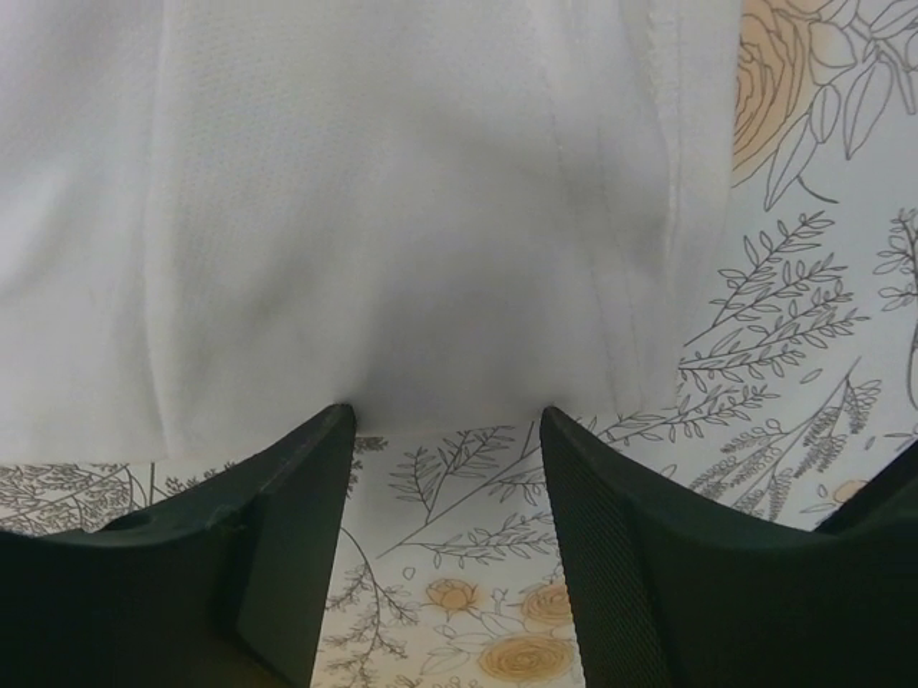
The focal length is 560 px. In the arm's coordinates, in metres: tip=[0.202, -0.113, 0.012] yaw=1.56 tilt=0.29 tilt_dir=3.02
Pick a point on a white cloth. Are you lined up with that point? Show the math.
White cloth: pixel (278, 208)
Spot straight below the gripper: (442, 412)
Gap right in the image ≈ -0.035 m
Gap up in the image ≈ 0.058 m
Image right, in the arm's axes = (cos(yaw), sin(yaw)) = (cos(1.56), sin(1.56)) = (0.011, 1.000)
Image up, in the arm's axes = (-sin(yaw), cos(yaw)) = (-1.000, 0.011)
Move = gap right * image right + gap up * image up = -0.035 * (0.011, 1.000) + 0.058 * (-1.000, 0.011) = (-0.058, -0.034) m
New position = tip + move = (0.202, -0.113) + (-0.058, -0.034) = (0.144, -0.147) m
Distance to move = sqrt((-0.058)^2 + (-0.034)^2) = 0.067 m
Lined up (within 0.02 m)? 0.067 >= 0.02, so no
